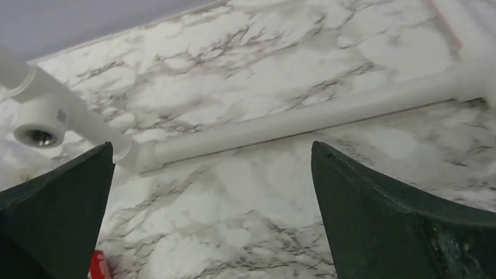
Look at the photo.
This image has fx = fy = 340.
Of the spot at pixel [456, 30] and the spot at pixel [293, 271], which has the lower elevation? spot at pixel [293, 271]
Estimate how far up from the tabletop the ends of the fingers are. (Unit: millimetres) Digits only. 186
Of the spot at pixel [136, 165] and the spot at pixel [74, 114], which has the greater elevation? spot at pixel [74, 114]
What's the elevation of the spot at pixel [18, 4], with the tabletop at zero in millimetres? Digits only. 106
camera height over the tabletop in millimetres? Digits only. 306
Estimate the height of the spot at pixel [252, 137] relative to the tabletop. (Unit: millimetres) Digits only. 17
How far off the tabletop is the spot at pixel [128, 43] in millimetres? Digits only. 0
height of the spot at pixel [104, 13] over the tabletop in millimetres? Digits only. 36
